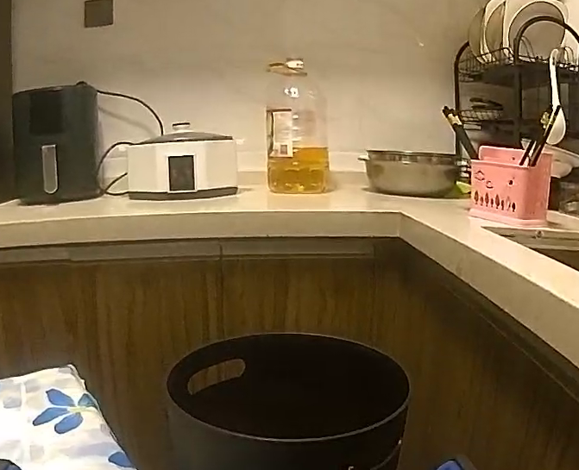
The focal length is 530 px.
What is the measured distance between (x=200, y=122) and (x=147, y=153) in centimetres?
32.5

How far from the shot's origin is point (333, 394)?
0.56 m

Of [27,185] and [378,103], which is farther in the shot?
[378,103]

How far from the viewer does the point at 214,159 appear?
1222 mm

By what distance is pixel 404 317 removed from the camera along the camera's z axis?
1.01m

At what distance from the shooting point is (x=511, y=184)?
2.955 ft

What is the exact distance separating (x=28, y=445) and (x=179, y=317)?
546 mm

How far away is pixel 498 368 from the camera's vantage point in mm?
608

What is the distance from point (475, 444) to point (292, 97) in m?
0.92

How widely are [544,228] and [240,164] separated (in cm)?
87.3

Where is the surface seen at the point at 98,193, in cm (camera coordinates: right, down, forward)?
(-49.6, -11.9, 134.2)

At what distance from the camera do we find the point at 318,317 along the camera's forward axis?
1030mm

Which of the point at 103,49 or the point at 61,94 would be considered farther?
the point at 103,49

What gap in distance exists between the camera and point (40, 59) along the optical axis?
1406mm

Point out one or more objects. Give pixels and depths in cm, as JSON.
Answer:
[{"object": "oil bottle", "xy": [299, 128], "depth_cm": 130.1}, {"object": "desk", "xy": [198, 206], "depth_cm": 105.2}]

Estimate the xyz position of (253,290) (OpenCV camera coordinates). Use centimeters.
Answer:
(-6.9, 10.5, 101.0)

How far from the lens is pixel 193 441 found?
0.39m

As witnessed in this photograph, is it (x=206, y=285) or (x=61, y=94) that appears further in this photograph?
(x=61, y=94)
